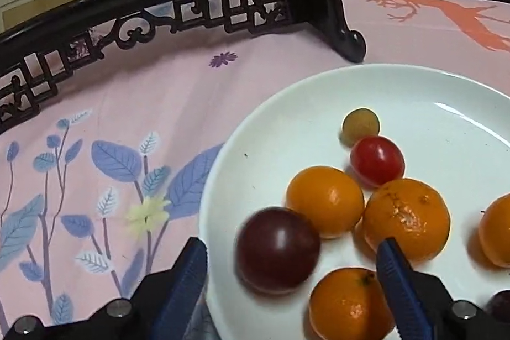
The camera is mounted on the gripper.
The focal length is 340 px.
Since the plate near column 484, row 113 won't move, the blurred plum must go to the right in the image to meet it.
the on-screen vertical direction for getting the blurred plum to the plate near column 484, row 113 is up
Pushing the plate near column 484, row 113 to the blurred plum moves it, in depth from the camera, closer
